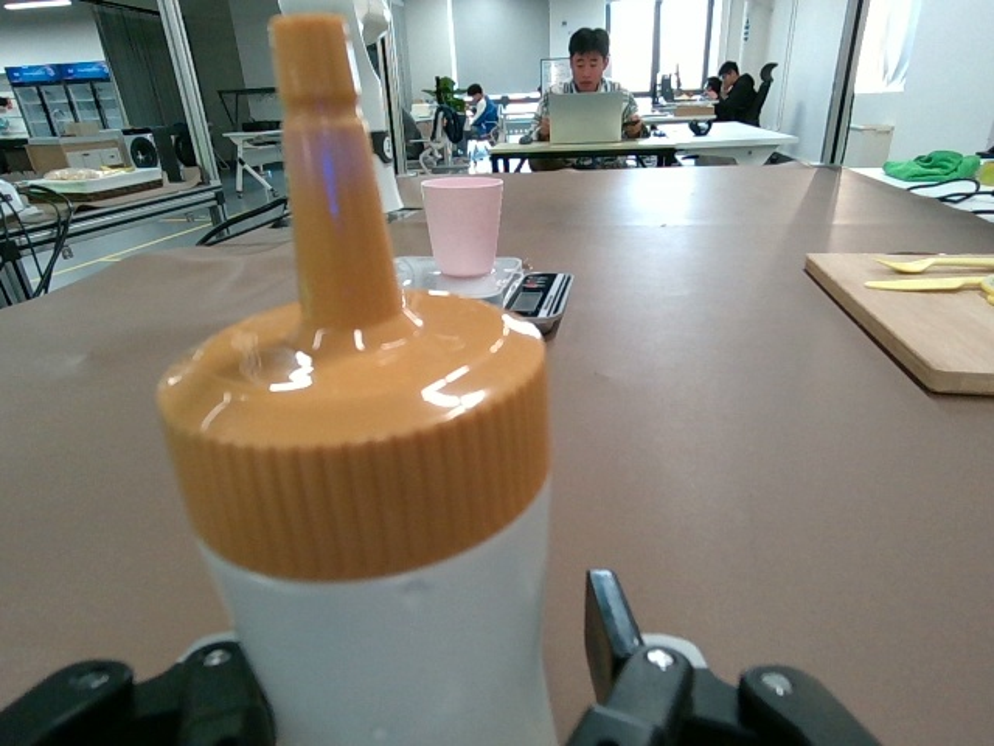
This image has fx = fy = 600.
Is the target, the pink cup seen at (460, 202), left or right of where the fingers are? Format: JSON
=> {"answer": "left"}
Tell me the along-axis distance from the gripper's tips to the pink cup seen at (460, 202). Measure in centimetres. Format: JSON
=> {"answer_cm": 38.3}
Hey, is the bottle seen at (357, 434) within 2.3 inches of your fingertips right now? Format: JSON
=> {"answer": false}
